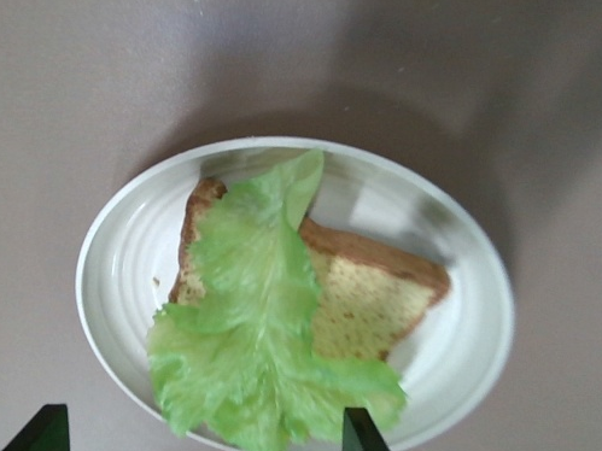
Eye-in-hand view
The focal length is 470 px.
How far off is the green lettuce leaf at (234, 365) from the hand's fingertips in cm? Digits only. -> 5.8
